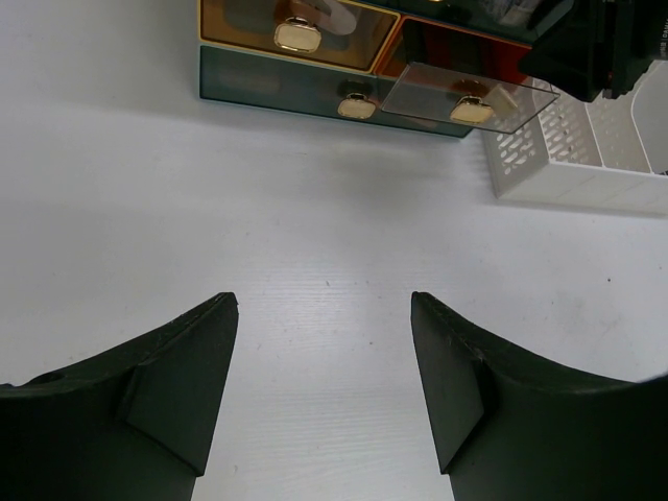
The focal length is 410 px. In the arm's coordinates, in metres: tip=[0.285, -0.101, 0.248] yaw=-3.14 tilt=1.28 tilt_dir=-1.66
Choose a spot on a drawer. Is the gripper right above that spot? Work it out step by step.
Drawer: pixel (339, 33)
Going straight down, the gripper lands at: (248, 370)
Error right in the image ≈ 0.042 m
Error up in the image ≈ 0.274 m
Image right, in the arm's axes = (cos(yaw), sin(yaw)) = (cos(-3.14), sin(-3.14)) = (-1.000, -0.002)
Image up, in the arm's axes = (-sin(yaw), cos(yaw)) = (0.002, -1.000)
Move = error right * image right + error up * image up = 0.042 * (-1.000, -0.002) + 0.274 * (0.002, -1.000) = (-0.041, -0.274) m
Goal = tip + move = (0.285, -0.101) + (-0.041, -0.274) = (0.244, -0.375) m
Distance to move = sqrt((-0.041)^2 + (-0.274)^2) = 0.277 m
Lined up (within 0.02 m)? 0.277 >= 0.02, so no
